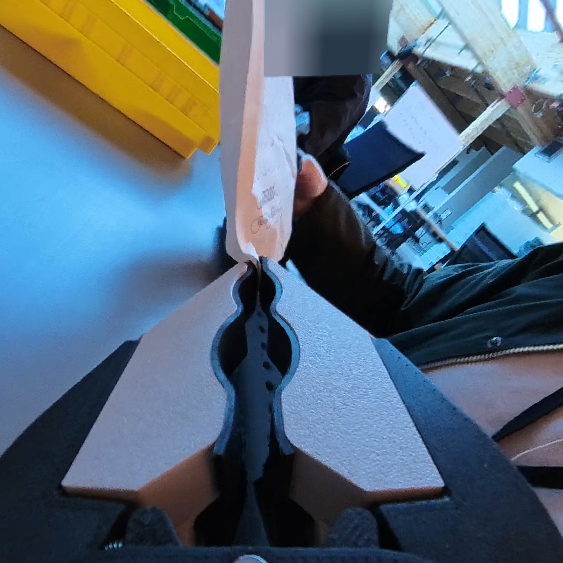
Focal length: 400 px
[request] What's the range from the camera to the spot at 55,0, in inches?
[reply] Its depth is about 17.8 in.
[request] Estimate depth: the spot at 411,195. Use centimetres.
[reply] It's 459.5 cm away.
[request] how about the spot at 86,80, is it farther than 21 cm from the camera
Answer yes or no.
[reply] Yes.
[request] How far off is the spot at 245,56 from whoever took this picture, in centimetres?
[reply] Somewhere near 12.7 cm.
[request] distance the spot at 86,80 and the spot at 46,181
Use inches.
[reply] 10.3 in or so.
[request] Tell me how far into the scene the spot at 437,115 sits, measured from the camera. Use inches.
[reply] Maybe 150.6 in.
